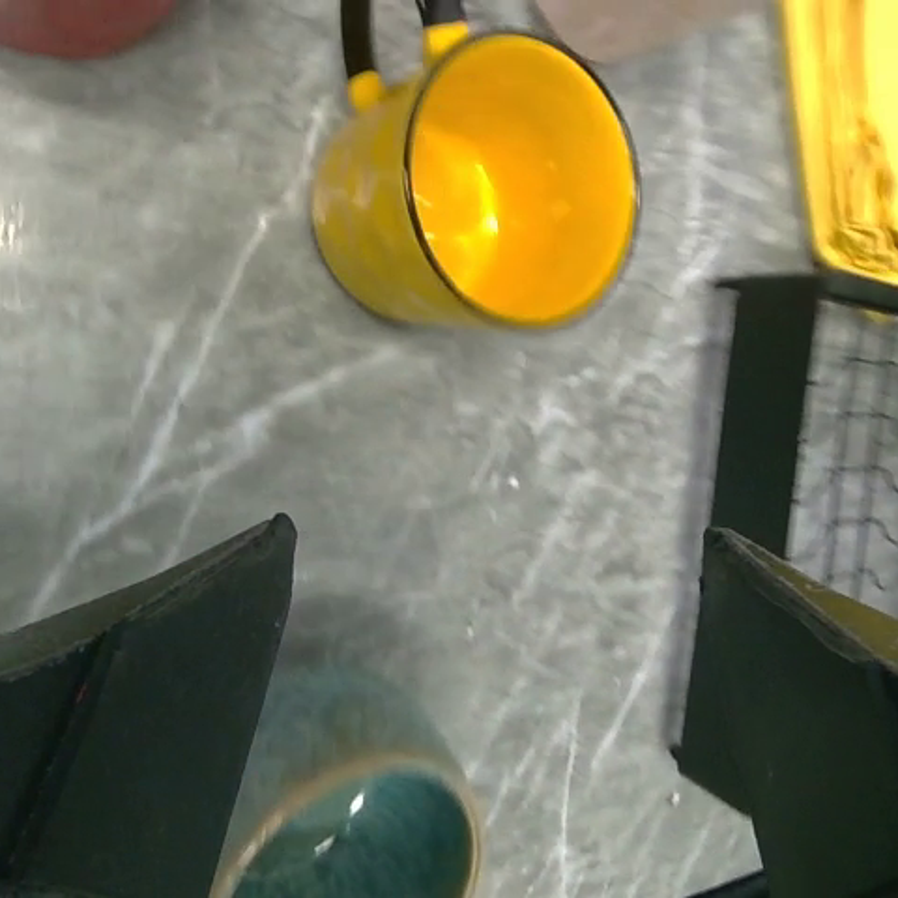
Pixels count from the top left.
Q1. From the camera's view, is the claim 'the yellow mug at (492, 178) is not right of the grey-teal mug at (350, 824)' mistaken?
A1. Yes

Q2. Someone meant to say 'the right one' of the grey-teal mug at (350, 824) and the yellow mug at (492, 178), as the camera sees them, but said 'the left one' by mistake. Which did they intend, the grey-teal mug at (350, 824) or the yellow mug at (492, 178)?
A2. The yellow mug

